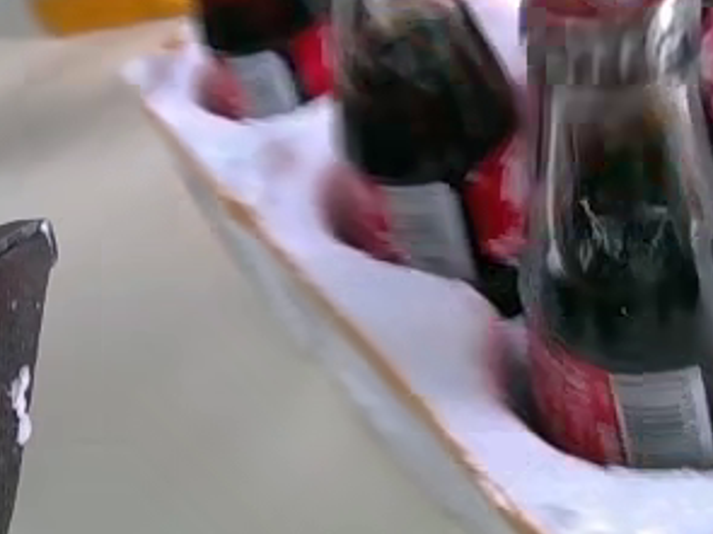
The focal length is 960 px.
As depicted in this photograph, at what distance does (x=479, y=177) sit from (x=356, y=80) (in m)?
0.038

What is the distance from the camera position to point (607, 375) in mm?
184

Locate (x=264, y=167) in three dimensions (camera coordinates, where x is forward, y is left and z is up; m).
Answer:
(0.283, 0.027, 0.030)

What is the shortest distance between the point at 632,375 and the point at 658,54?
0.197 ft

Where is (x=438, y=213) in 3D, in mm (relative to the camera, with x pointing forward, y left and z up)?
(239, -20, 13)

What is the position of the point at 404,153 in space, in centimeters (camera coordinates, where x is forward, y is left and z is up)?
(23.3, -1.1, 2.8)

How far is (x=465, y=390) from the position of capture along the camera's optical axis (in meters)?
0.208

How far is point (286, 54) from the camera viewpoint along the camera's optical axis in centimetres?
29.5

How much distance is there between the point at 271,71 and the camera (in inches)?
11.66

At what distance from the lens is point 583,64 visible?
15.8 cm

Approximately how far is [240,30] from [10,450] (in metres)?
0.226

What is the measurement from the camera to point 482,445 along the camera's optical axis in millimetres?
196

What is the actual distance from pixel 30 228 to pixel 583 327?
0.120m

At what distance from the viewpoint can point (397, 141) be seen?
9.14 inches

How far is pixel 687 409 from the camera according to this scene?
0.184 meters

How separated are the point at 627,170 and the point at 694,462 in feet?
0.196

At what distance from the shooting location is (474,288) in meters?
0.252
